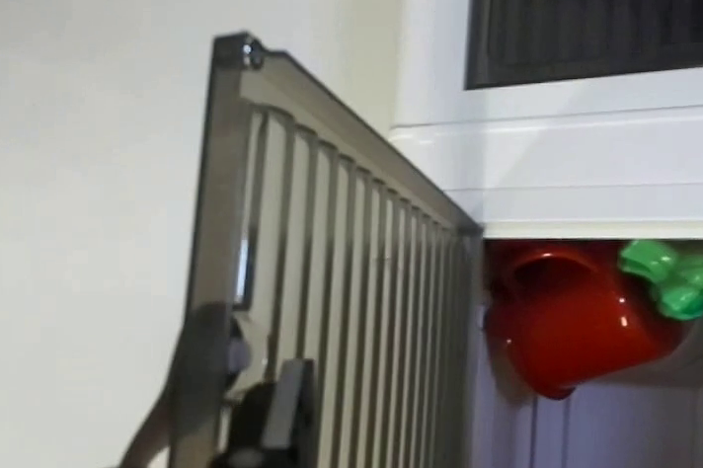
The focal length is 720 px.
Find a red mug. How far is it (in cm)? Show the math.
Location: (580, 327)
Opposite edges: (516, 373), (622, 273)
Size in pixels = √((622 − 516)² + (373 − 273)²) = 146 px
True size ≈ 9.4 cm
Distance from the camera = focal length × true size ÷ size in pixels = 720 × 9.4 ÷ 146 = 46.4 cm
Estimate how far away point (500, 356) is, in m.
0.50
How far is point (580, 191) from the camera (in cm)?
30.8
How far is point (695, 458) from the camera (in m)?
0.53
